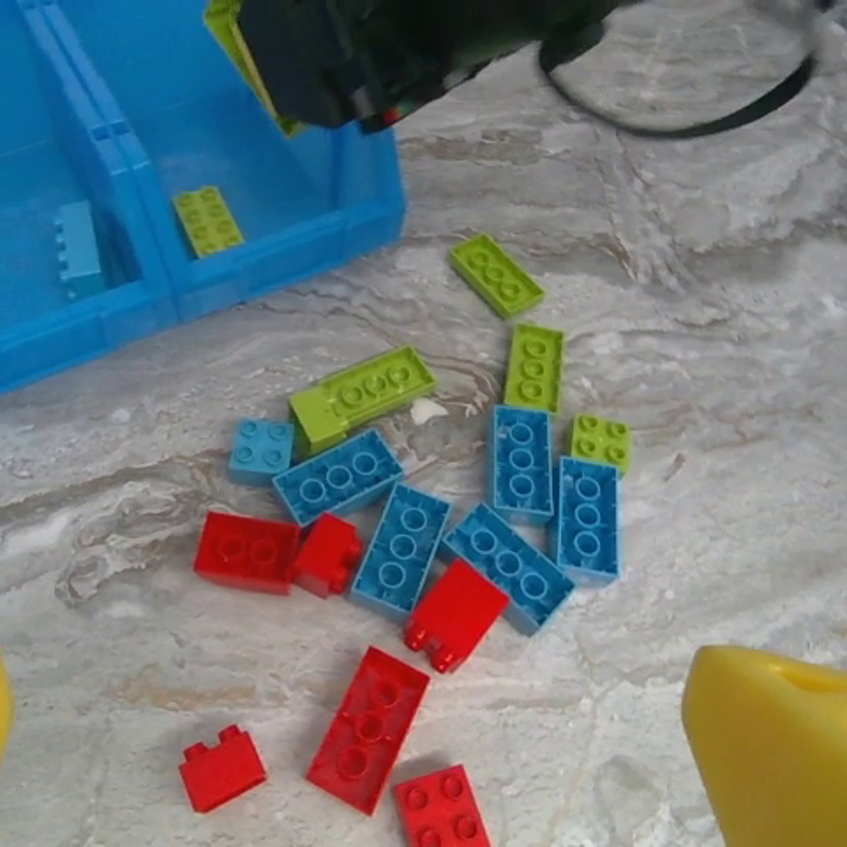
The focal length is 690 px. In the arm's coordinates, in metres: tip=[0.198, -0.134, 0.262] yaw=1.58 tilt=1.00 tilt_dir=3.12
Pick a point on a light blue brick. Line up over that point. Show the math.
Light blue brick: pixel (80, 247)
Where the gripper would land: (321, 799)
Offset right in the image ≈ -0.152 m
Offset up in the image ≈ 0.295 m
Image right, in the arm's axes = (cos(yaw), sin(yaw)) = (cos(1.58), sin(1.58)) = (-0.009, 1.000)
Image up, in the arm's axes = (-sin(yaw), cos(yaw)) = (-1.000, -0.009)
Move = offset right × image right + offset up × image up = -0.152 × (-0.009, 1.000) + 0.295 × (-1.000, -0.009) = (-0.294, -0.155) m
Target = tip + move = (0.198, -0.134) + (-0.294, -0.155) = (-0.096, -0.289) m
Distance to move = √((-0.294)² + (-0.155)²) = 0.332 m
Lined up before the move (within 0.02 m)? 0.332 ≥ 0.02, so no
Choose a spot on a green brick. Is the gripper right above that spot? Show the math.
Green brick: pixel (207, 217)
Where the gripper would land: (321, 799)
Offset right in the image ≈ -0.080 m
Offset up in the image ≈ 0.337 m
Image right, in the arm's axes = (cos(yaw), sin(yaw)) = (cos(1.58), sin(1.58)) = (-0.009, 1.000)
Image up, in the arm's axes = (-sin(yaw), cos(yaw)) = (-1.000, -0.009)
Move = offset right × image right + offset up × image up = -0.080 × (-0.009, 1.000) + 0.337 × (-1.000, -0.009) = (-0.336, -0.083) m
Target = tip + move = (0.198, -0.134) + (-0.336, -0.083) = (-0.138, -0.217) m
Distance to move = √((-0.336)² + (-0.083)²) = 0.346 m
Lined up (within 0.02 m)? 0.346 ≥ 0.02, so no
